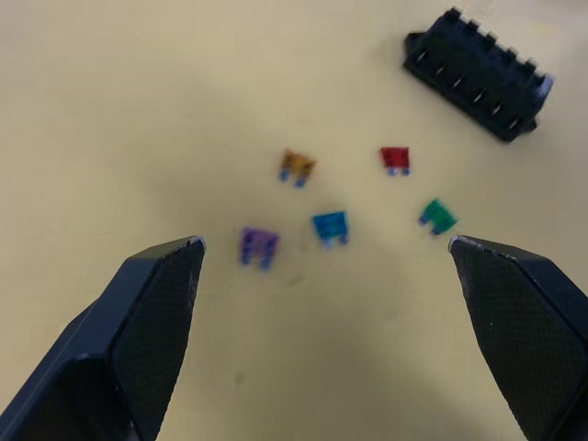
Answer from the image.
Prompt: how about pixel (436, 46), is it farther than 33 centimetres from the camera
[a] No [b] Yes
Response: a

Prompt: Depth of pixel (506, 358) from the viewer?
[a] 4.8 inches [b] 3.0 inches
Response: b

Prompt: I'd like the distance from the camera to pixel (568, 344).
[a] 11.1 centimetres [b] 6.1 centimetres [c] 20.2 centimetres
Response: b

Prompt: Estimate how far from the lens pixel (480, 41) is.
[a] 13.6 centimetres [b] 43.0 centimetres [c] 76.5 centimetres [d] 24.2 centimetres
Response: d

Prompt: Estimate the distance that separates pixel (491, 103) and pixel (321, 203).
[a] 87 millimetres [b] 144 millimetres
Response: b

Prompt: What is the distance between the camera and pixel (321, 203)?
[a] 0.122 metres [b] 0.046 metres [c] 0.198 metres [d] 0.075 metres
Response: c

